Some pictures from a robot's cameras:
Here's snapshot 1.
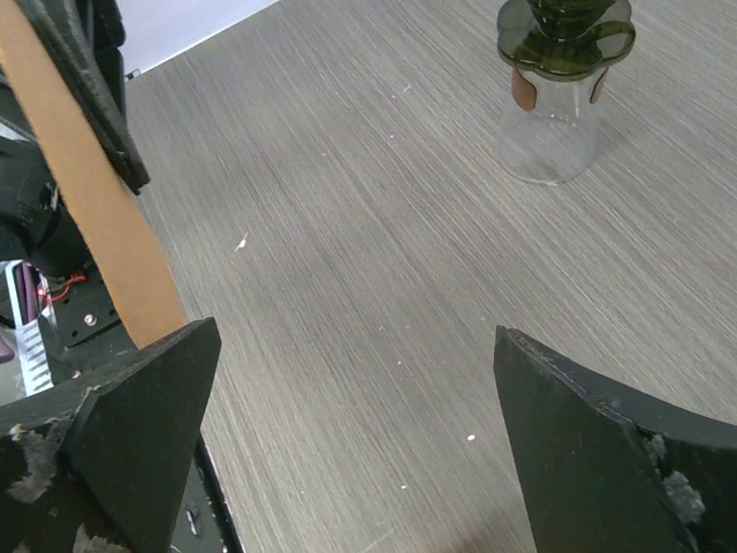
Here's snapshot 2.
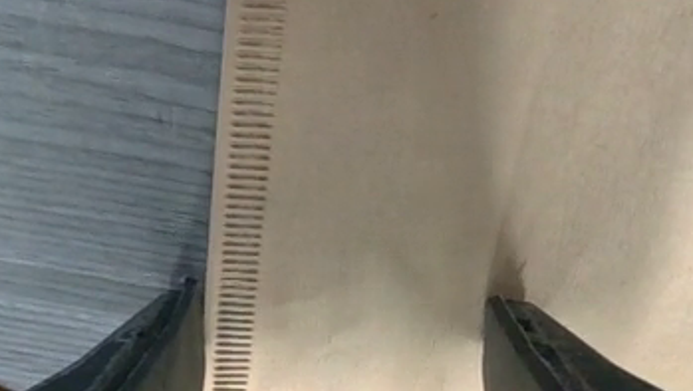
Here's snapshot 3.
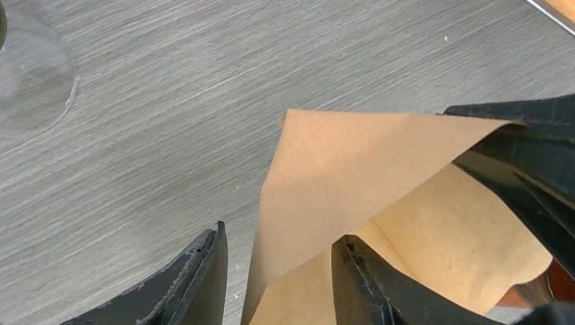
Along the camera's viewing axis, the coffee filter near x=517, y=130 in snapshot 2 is 128 millimeters out.
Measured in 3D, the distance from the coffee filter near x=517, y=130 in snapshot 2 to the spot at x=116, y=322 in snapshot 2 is 79 millimeters.
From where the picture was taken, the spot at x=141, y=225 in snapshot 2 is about 141 millimeters away.
